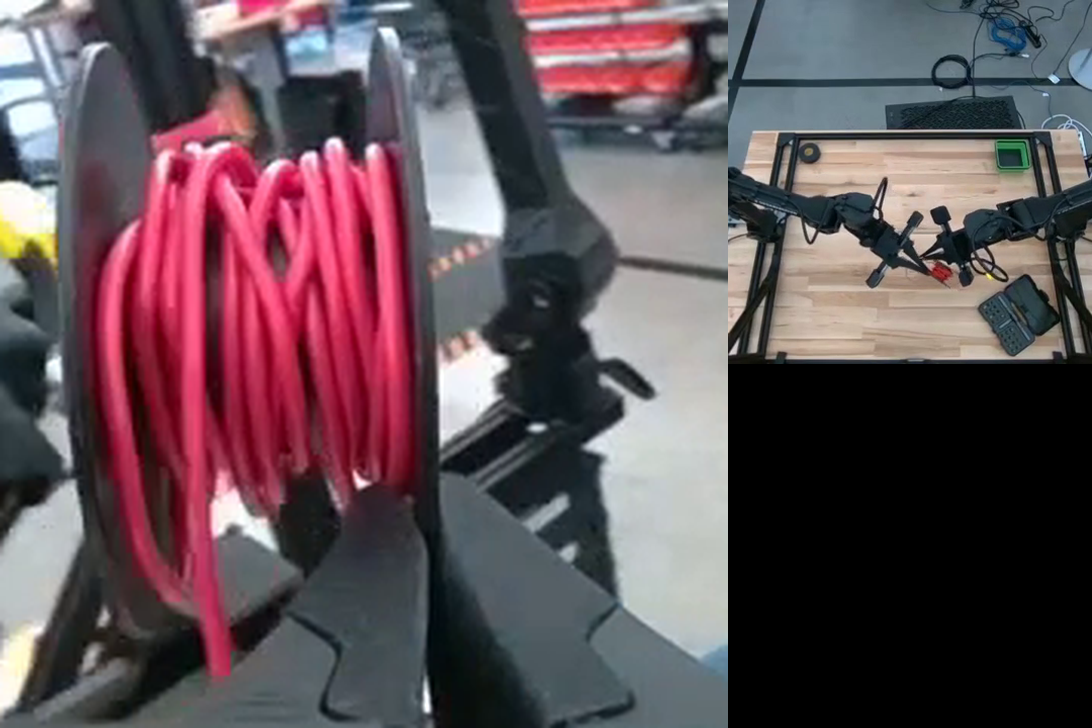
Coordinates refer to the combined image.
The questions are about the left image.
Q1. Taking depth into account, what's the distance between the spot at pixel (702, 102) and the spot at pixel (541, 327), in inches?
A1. The spot at pixel (541, 327) lies at a distance from the spot at pixel (702, 102) of about 127.1 inches.

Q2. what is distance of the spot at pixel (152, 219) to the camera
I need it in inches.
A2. Looking through the camera, the spot at pixel (152, 219) is about 4.5 inches away.

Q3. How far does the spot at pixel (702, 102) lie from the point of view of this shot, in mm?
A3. In camera coordinates, the spot at pixel (702, 102) has a depth of 3627 millimetres.

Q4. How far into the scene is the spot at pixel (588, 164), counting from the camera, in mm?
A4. The spot at pixel (588, 164) lies at roughly 4001 millimetres from the camera.

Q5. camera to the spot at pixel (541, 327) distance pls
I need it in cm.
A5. In this image, the depth of the spot at pixel (541, 327) is roughly 73.3 centimetres.

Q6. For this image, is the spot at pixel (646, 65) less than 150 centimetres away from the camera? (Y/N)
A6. N

